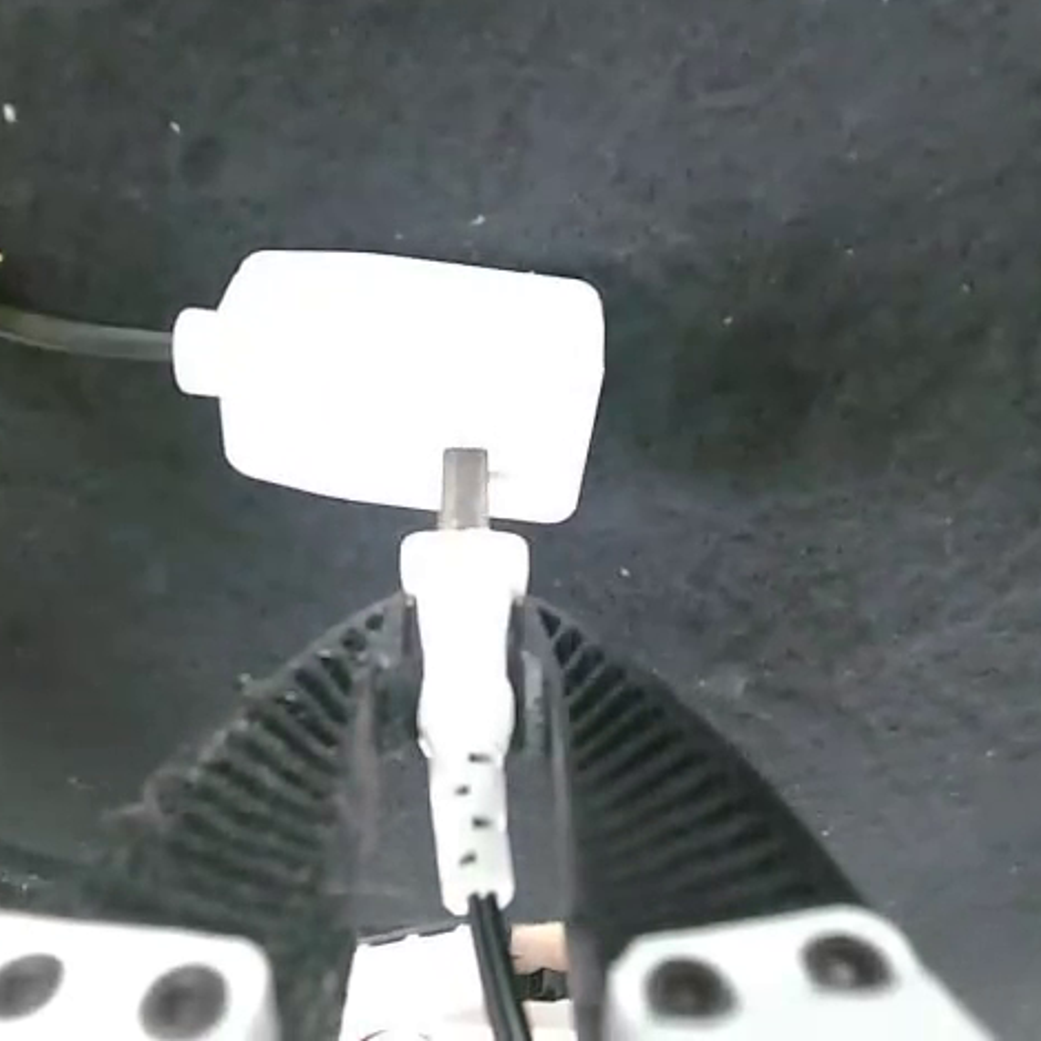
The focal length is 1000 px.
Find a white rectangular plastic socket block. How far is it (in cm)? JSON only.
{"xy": [348, 366], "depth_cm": 13.3}
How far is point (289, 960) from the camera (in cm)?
7.9
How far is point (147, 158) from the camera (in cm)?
12.7
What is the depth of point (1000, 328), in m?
0.135
